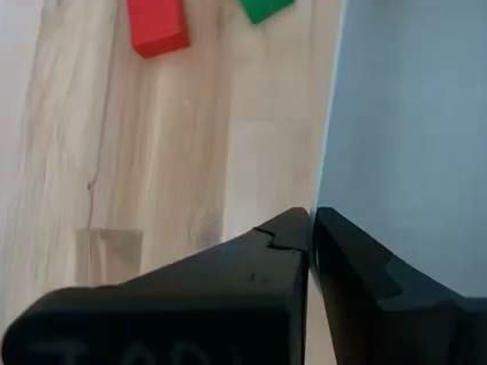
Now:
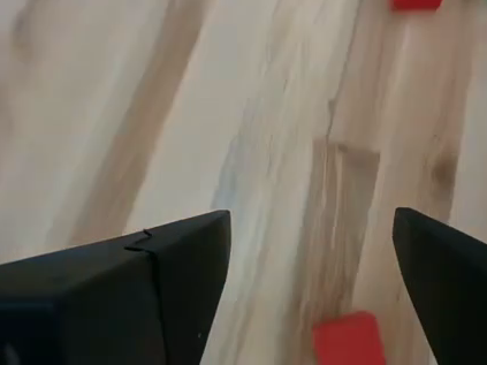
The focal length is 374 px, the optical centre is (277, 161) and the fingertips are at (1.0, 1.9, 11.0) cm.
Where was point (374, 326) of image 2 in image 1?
out of view
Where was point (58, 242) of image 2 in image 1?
out of view
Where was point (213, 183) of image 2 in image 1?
out of view
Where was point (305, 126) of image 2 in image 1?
[66, 219]
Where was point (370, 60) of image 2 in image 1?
[126, 123]
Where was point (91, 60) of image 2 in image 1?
out of view
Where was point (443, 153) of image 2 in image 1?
[207, 216]
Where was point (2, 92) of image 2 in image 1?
out of view
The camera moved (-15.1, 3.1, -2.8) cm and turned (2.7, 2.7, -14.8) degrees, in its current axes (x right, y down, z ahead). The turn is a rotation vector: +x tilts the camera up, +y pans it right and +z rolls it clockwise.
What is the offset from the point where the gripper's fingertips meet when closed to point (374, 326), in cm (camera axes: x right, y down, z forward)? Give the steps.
Match in image 1: out of view, so can't triangulate
Depth by eye ≈ 18.7 cm
Right of the camera = (x - centre x) × depth / focal length = (374 - 277) × 18.7 / 374 = 4.8 cm
Down from the camera = (y - centre y) × depth / focal length = (326 - 161) × 18.7 / 374 = 8.2 cm
From the fingertips = (right, down, depth) - fingertips = (4.8, 8.2, 18.7) - (1.0, 1.9, 11.0) = (3.8, 6.3, 7.7) cm
Between the fingers? no
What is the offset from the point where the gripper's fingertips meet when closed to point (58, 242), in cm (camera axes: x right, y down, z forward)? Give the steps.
Match in image 1: out of view, so can't triangulate
Depth by eye ≈ 21.6 cm
Right of the camera ≈ -12.8 cm
Down from the camera ≈ 4.7 cm
From the fingertips = (right, down, depth) - fingertips = (-12.8, 4.7, 21.6) - (1.0, 1.9, 11.0) = (-13.8, 2.8, 10.6) cm
Between the fingers? no
